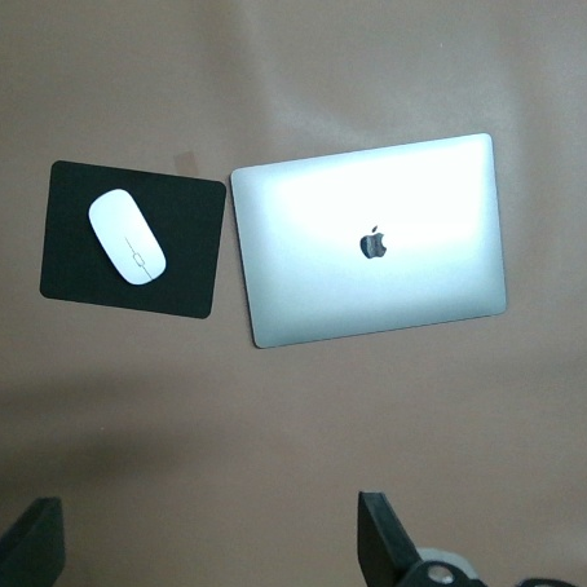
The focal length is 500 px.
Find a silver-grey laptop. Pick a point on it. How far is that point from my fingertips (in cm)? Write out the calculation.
Where the fingertips would meet: at (213, 505), depth: about 16.4 cm
Silver-grey laptop: at (376, 239), depth: about 58.4 cm
Forward = object depth - fingertip depth = 58.4 - 16.4 = 42.0 cm
Right of the fingertips: about 16.5 cm
Down from the fingertips: about -15.1 cm
Total distance = sqrt(forward^2 + right^2 + down^2) = sqrt(42.0^2 + 16.5^2 + (-15.1)^2) = 47.6 cm
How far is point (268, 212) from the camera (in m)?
0.58
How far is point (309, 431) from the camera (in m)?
0.61
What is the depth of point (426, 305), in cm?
59.2
